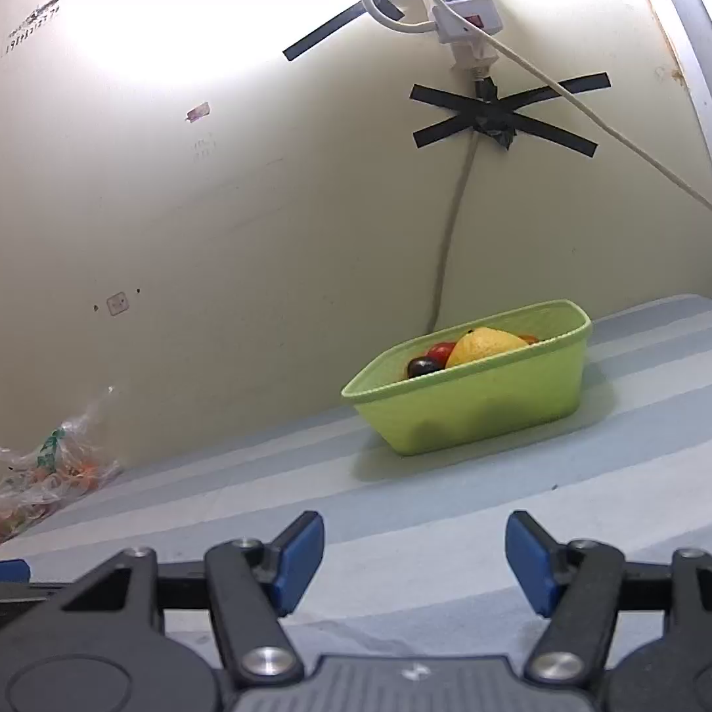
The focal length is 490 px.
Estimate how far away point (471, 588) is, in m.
0.18
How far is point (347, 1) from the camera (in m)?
0.40
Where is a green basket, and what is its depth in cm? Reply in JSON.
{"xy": [531, 385], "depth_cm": 28.2}
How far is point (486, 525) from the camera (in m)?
0.21
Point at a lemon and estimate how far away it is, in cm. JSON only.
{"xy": [476, 344], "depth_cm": 30.0}
